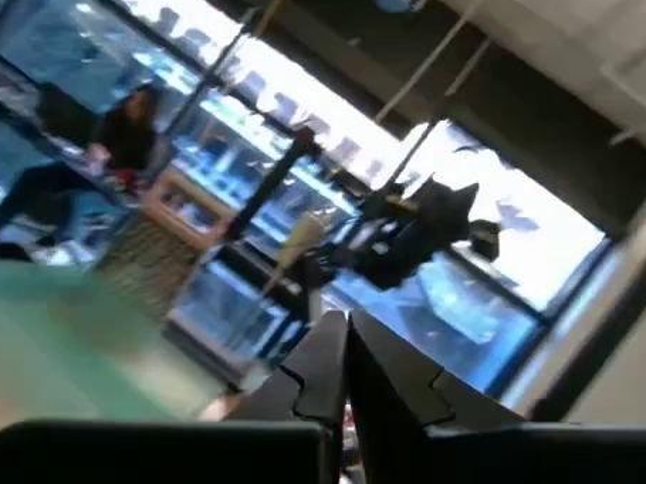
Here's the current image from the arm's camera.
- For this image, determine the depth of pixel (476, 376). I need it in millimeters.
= 3769
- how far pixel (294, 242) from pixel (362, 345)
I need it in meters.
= 1.459
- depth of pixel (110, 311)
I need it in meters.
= 0.578
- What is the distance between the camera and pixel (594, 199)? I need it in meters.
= 3.615
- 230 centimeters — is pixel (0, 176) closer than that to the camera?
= No
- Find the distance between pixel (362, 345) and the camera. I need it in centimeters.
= 8.6
